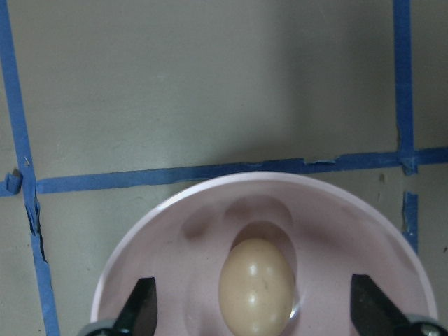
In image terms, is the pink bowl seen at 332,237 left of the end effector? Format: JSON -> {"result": false}
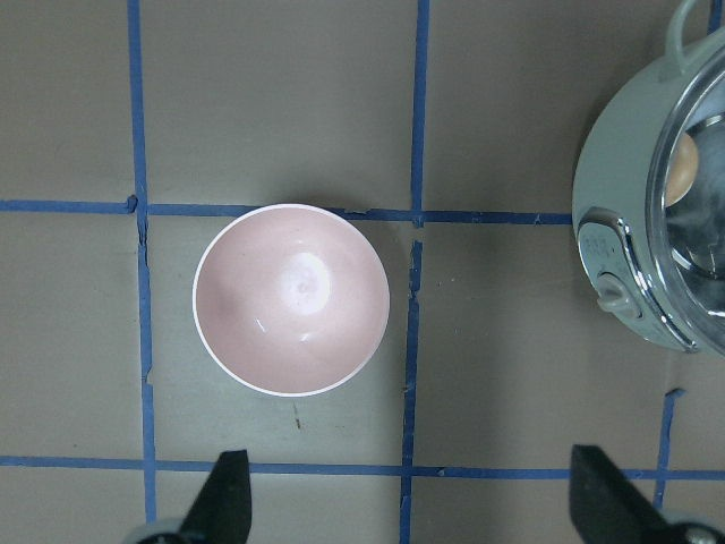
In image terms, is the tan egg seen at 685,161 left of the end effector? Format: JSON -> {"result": false}
